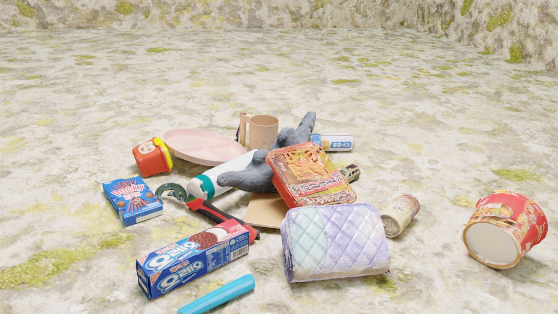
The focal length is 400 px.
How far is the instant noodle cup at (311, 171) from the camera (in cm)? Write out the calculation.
Opposite edges: (266, 157), (356, 198)
Physical size ≈ 22.3 cm
Size in the image = sqrt((356 - 266)^2 + (198 - 157)^2) = 99 px
Distance from the camera = focal length * physical size / size in the image = 400 * 22.3 / 99 = 90.1 cm
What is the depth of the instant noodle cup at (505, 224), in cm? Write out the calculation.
Opposite edges: (473, 257), (531, 199)
Physical size ≈ 16.6 cm
Size in the image = sqrt((531 - 473)^2 + (257 - 199)^2) = 82 px
Distance from the camera = focal length * physical size / size in the image = 400 * 16.6 / 82 = 81.0 cm
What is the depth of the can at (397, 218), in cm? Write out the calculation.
Opposite edges: (417, 199), (384, 232)
Physical size ≈ 10.2 cm
Size in the image = sqrt((417 - 384)^2 + (232 - 199)^2) = 47 px
Distance from the camera = focal length * physical size / size in the image = 400 * 10.2 / 47 = 86.8 cm
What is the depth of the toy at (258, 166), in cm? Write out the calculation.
Opposite edges: (218, 185), (315, 113)
Physical size ≈ 29.7 cm
Size in the image = sqrt((315 - 218)^2 + (185 - 113)^2) = 121 px
Distance from the camera = focal length * physical size / size in the image = 400 * 29.7 / 121 = 98.2 cm
